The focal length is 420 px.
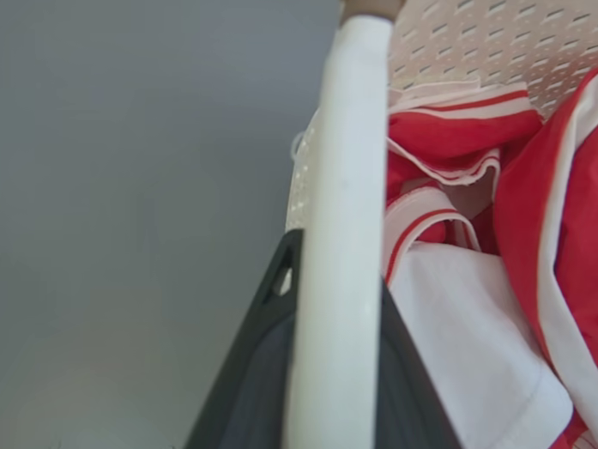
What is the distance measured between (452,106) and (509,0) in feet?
0.154

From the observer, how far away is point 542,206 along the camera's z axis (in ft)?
0.474

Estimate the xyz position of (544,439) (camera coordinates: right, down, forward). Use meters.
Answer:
(0.090, 0.079, 0.149)

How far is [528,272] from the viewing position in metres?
0.150

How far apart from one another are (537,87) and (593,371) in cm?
11.7

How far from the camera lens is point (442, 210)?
0.169 metres

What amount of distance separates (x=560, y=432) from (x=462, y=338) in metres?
0.049

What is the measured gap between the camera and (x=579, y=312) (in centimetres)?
14.6

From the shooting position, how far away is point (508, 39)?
6.15 inches

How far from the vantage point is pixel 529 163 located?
0.158 m

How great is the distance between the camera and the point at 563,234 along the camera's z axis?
14.5cm

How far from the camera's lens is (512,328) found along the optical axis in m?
0.156

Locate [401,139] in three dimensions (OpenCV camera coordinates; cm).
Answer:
(4.3, -3.6, 17.7)

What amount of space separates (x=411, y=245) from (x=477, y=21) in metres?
0.085

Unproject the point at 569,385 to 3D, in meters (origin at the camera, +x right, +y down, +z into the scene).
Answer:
(0.102, 0.061, 0.154)

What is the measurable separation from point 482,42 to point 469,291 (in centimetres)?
9.5

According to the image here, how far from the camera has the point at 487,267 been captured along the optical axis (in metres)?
0.163

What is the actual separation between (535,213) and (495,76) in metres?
0.065
